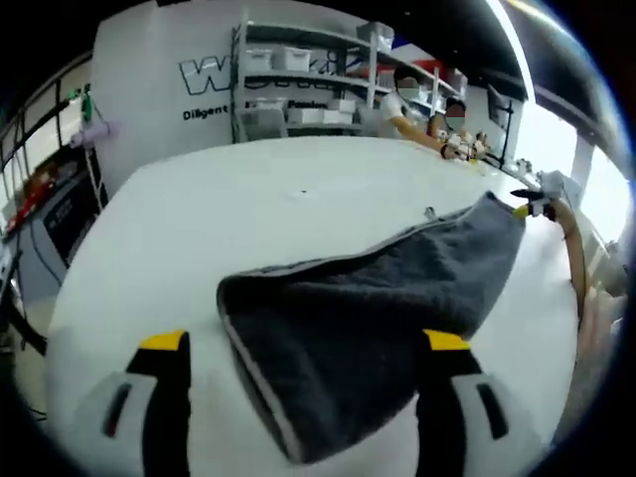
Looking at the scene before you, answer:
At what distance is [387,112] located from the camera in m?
1.16

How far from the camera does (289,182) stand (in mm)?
415

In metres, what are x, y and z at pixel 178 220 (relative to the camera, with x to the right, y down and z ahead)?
(-0.223, -0.030, 0.294)

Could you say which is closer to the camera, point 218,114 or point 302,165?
point 302,165

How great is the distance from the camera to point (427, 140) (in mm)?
974

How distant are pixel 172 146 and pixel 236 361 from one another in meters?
2.45

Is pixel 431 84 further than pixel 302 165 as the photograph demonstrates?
Yes

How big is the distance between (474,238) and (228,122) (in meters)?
2.48

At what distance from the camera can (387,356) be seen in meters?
0.13

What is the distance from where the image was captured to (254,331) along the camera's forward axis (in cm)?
14.0

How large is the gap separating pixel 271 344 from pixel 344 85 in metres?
3.12

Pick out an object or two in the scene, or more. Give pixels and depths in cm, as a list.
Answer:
- white table (199, 219): 29.7 cm
- grey towel (377, 318): 15.4 cm

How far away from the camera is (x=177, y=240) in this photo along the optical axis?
0.820ft

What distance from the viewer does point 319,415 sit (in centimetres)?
9.1

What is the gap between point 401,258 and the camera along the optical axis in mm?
221

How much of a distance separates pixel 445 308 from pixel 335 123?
2.28m

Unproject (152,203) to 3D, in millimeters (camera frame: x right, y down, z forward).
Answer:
(-344, -76, 347)

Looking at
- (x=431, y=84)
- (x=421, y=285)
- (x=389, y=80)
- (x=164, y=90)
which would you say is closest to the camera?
(x=421, y=285)
